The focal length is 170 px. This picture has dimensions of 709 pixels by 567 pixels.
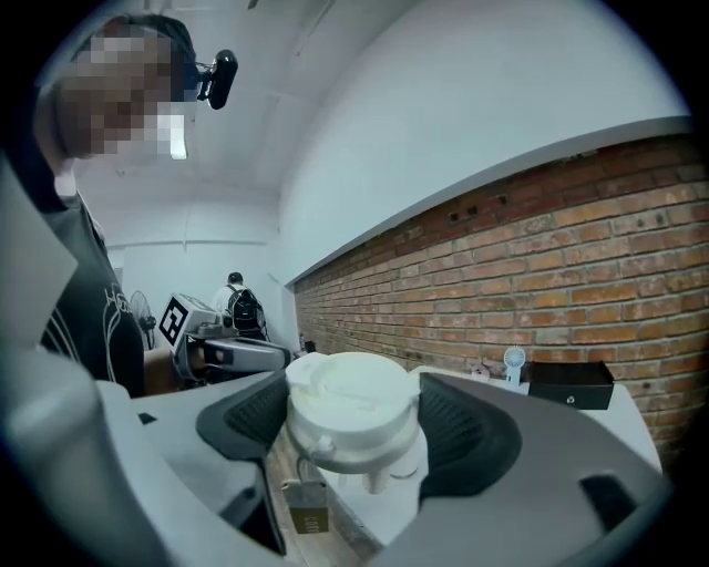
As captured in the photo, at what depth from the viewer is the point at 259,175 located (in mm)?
2129

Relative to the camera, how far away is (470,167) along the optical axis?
1.260 ft

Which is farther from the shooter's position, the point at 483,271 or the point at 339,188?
the point at 339,188

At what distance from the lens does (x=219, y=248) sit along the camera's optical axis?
196.1cm

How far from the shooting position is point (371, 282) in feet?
3.28

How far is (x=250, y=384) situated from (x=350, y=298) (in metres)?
1.12

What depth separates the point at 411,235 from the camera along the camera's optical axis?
74.8 cm

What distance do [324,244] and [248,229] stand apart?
1.83 metres

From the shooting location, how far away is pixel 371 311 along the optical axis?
100.3 cm

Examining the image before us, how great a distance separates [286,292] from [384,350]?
190.6cm

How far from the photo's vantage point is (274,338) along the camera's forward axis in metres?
2.25

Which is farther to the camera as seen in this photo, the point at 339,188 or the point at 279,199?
the point at 279,199

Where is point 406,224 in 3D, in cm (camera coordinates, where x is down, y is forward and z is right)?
(-31.2, 76.9, 25.1)

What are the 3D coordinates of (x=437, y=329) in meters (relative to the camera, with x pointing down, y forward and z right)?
(0.177, 0.657, 0.349)

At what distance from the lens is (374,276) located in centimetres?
97.2

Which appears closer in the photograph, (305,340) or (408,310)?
(408,310)

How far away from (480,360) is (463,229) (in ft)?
1.62
